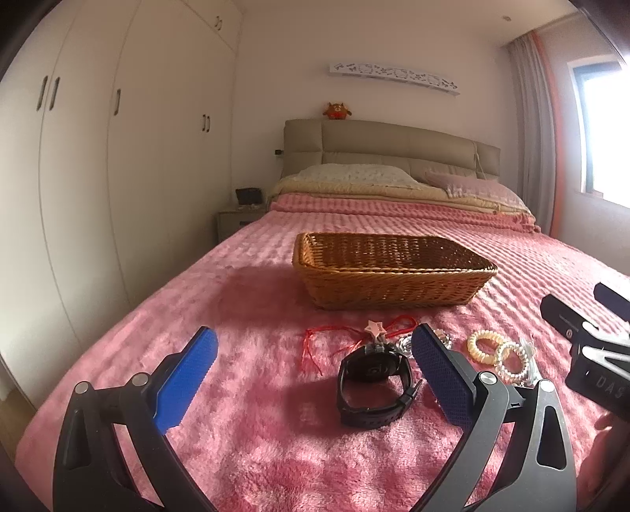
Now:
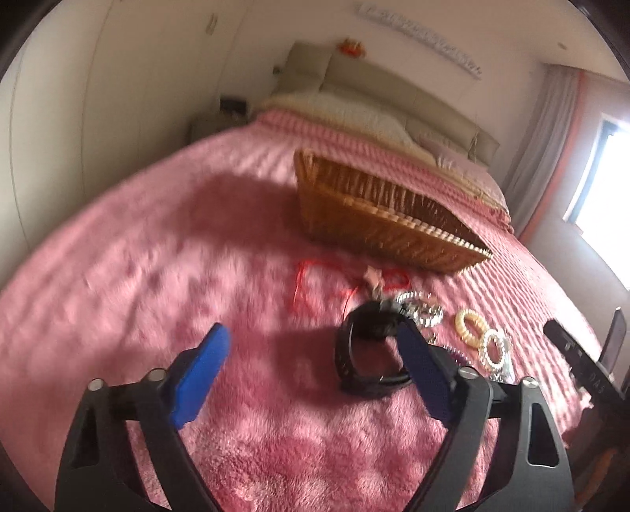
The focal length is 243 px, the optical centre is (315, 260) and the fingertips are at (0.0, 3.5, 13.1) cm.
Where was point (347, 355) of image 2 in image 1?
[340, 394]
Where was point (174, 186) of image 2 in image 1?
[203, 286]
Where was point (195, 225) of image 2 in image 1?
[222, 316]
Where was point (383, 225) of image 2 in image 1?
[374, 281]
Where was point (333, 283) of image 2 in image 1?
[338, 341]
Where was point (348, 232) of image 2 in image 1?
[347, 297]
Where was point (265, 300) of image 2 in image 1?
[279, 364]
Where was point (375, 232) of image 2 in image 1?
[370, 290]
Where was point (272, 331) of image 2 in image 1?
[284, 387]
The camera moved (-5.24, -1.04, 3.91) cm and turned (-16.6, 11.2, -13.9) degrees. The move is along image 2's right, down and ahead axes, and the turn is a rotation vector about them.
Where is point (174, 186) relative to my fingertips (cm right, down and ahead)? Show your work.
Match in image 1: (203, 286)
Lens distortion: too large to triangulate
Estimated depth ≈ 25.6 cm
Right of the camera ≈ -17.7 cm
Down from the camera ≈ -9.2 cm
From the fingertips = (right, down, depth) - fingertips = (-17.7, -9.2, 25.6) - (0.0, 3.5, 13.1) = (-17.7, -12.7, 12.5) cm
Between the fingers? no
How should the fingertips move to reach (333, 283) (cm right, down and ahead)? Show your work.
Match in image 1: (338, 341)
Lens distortion: small
Without the rotation = (338, 341) rotated by (16.6, -11.2, 13.9) degrees = (280, 266)
Parallax in x = 280 - 333 = -53 px
Pixels from centre = 280 - 315 = -35 px
Depth = (focal length · move right - pixels from centre · move ahead) / parallax = (243 · (-5.24) - (-35) · 3.91) / (-53) = (-1273.32 - (-136.85)) / (-53) = -1136.47 / (-53) = 21.4 cm
Right of the camera = (x - centre x) · depth / focal length = (333 - 315) · 21.4 / 243 = 1.6 cm
Down from the camera = (y - centre y) · depth / focal length = (283 - 260) · 21.4 / 243 = 2.0 cm
From the fingertips = (right, down, depth) - fingertips = (1.6, 2.0, 21.4) - (0.0, 3.5, 13.1) = (1.6, -1.5, 8.3) cm
Between the fingers? no
